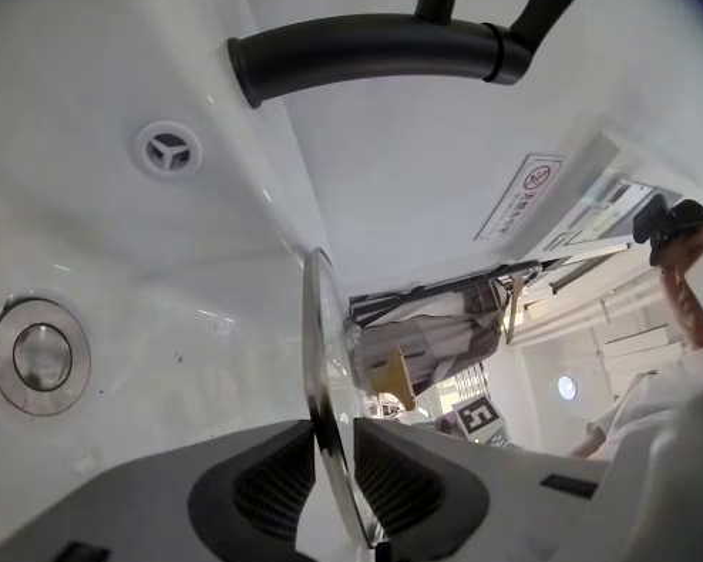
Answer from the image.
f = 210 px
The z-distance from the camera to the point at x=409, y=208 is 0.36 meters.
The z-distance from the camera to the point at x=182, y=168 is 0.08 meters.
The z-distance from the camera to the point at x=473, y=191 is 0.36 meters.
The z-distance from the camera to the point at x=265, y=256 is 0.16 meters.
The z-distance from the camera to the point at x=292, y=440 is 0.07 meters.
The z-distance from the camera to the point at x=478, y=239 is 0.52 meters.
